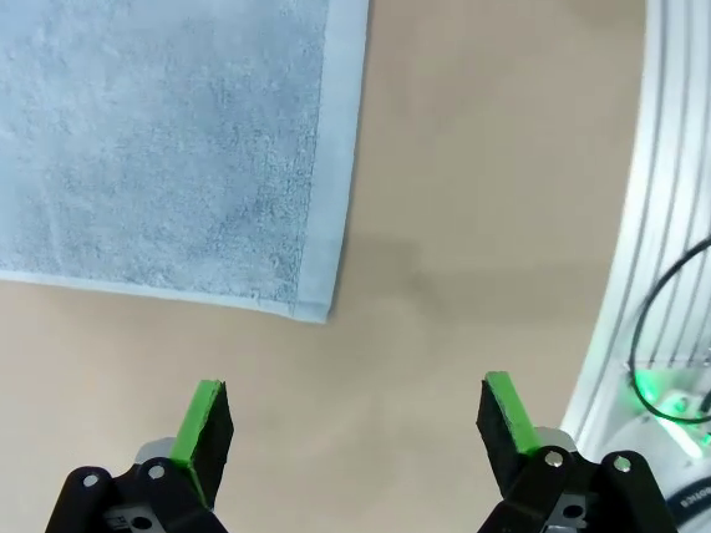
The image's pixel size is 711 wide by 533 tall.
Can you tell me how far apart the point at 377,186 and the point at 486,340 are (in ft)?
0.331

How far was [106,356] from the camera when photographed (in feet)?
0.816

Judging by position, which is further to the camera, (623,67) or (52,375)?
(52,375)

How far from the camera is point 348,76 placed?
19.2cm

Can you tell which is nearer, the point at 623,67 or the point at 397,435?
the point at 623,67

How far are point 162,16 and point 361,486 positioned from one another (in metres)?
0.298

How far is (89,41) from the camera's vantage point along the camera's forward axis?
0.609ft

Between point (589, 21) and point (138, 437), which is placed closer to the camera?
point (589, 21)

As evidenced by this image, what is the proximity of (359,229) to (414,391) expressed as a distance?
98 mm

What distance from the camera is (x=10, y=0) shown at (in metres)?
0.174

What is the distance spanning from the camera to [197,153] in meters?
0.206

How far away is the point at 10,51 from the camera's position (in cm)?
18.5

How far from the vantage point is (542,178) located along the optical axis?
0.203 meters

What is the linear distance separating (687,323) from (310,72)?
1.423 feet

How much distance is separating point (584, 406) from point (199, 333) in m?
0.383

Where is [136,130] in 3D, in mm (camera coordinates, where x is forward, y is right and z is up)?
(202, -110, 68)

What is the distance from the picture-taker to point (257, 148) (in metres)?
0.204

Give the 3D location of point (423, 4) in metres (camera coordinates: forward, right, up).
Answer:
(0.179, 0.031, 0.118)

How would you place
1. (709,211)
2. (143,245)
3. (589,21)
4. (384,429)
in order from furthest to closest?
(709,211), (384,429), (143,245), (589,21)

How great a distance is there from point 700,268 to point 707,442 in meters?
0.179

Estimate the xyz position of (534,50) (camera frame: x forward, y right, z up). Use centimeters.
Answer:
(18.3, 8.4, 10.1)

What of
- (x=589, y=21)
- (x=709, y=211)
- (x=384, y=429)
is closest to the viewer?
(x=589, y=21)

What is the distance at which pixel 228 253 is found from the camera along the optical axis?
0.222 meters
